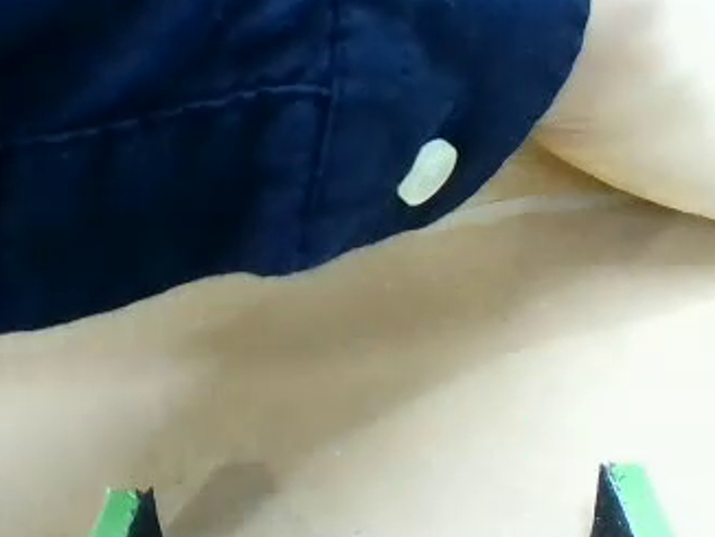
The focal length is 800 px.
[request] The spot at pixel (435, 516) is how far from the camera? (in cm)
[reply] 14.3
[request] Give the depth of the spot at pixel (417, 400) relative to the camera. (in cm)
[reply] 16.1
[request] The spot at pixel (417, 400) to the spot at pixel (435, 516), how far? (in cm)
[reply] 2.7
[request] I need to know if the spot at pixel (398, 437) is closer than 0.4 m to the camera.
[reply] yep
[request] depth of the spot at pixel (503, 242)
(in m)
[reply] 0.211
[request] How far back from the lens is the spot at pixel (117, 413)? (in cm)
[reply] 16.4
